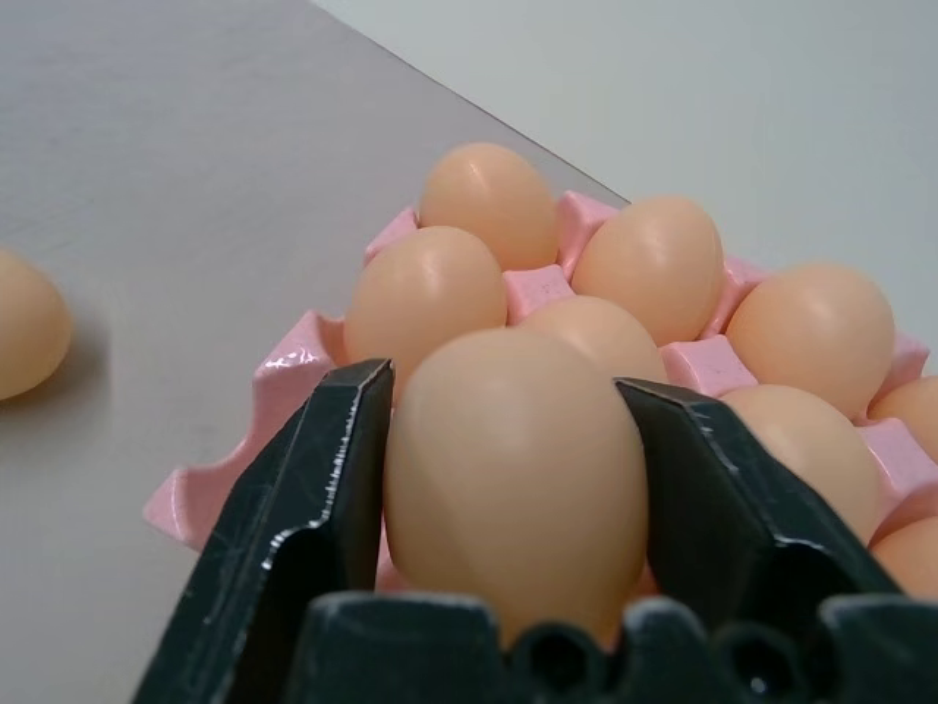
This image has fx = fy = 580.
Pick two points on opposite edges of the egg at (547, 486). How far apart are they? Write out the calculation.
Actual span ~ 3.6 cm
Opposite edges: (385, 484), (645, 488)
Apparent span = sqrt((645 - 385)**2 + (488 - 484)**2) = 260 px
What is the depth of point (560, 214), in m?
0.174
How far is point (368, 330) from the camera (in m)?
0.130
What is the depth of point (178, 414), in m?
0.151
